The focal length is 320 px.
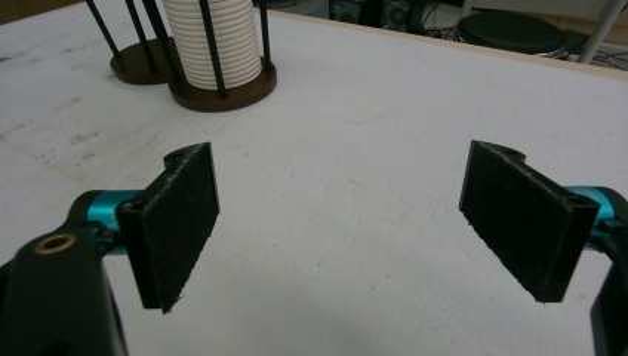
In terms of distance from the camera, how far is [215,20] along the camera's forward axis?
0.262m

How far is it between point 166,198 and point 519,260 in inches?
3.51

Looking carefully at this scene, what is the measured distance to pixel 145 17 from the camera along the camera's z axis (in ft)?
1.653

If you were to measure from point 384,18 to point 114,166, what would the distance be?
1699 millimetres

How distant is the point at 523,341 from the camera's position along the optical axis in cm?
14.8

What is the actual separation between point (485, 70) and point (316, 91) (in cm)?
18.1

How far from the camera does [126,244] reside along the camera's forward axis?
0.230 feet

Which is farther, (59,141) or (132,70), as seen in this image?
(132,70)

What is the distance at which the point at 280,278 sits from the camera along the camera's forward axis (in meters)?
0.174

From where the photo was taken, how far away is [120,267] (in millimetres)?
181

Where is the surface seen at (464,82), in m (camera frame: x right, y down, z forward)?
(0.150, -0.095, 0.320)

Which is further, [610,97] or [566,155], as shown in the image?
[610,97]

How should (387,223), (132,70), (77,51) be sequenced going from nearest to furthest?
(387,223), (132,70), (77,51)

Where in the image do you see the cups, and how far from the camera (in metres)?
[236,48], 0.286 metres

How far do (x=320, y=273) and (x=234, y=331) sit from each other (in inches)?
2.03

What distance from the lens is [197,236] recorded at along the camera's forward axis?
92 millimetres

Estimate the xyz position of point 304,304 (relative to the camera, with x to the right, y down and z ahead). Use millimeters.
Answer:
(-5, 65, 164)

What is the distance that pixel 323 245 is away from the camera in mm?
188
